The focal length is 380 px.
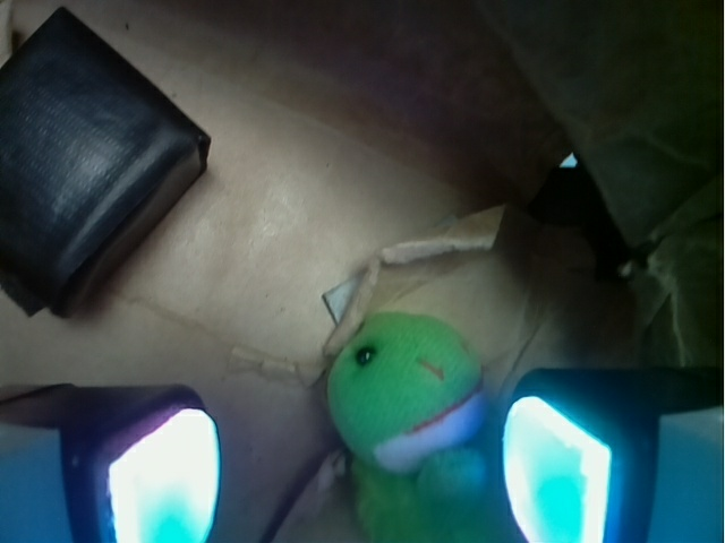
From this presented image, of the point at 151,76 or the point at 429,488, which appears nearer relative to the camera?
the point at 429,488

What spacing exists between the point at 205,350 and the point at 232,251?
0.025 metres

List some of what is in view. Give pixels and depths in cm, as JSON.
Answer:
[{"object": "brown paper", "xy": [510, 277], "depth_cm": 10.6}, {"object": "green animal", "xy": [411, 413], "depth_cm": 6.6}]

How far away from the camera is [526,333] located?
10.4 centimetres

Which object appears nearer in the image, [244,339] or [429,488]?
[429,488]

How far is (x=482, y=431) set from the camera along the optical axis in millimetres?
69

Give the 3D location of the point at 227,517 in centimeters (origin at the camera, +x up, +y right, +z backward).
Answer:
(-5.9, -2.9, -8.8)

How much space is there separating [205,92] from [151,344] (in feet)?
0.214

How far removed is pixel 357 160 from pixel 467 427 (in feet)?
0.244

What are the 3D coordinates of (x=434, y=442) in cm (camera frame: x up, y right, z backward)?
(-3.0, 1.6, -6.5)

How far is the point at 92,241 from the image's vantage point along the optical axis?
68mm

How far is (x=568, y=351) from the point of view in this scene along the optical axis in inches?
3.89

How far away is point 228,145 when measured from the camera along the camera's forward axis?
9.6cm

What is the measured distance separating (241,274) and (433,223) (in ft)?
0.187

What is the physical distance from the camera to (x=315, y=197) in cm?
10.2

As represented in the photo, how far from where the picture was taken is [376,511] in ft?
0.239

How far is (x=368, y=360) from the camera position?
0.073 meters
